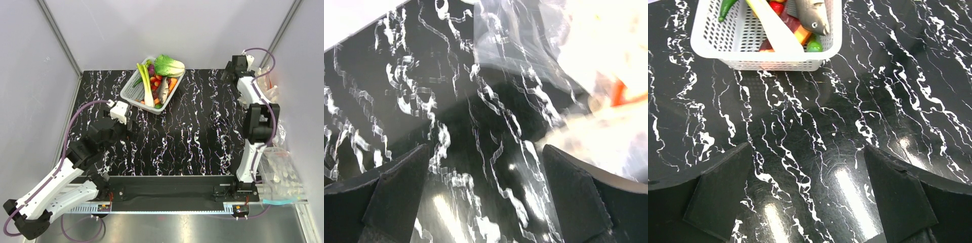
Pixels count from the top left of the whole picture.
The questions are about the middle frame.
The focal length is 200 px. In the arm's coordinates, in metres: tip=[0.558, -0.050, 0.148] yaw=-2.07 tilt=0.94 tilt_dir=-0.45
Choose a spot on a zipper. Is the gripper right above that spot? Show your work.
Zipper: pixel (619, 94)
Going straight down, the gripper lands at: (493, 143)
Error right in the image ~ 0.147 m
Error up in the image ~ 0.055 m
Image right, in the arm's axes = (cos(yaw), sin(yaw)) = (cos(-2.07), sin(-2.07)) = (-0.479, -0.878)
Image up, in the arm's axes = (-sin(yaw), cos(yaw)) = (0.878, -0.479)
Move = error right * image right + error up * image up = 0.147 * (-0.479, -0.878) + 0.055 * (0.878, -0.479) = (-0.022, -0.155) m
New position = tip + move = (0.558, -0.050) + (-0.022, -0.155) = (0.536, -0.205) m
Distance to move = sqrt((-0.022)**2 + (-0.155)**2) = 0.157 m
Lined up (within 0.02 m)? 0.157 >= 0.02, so no
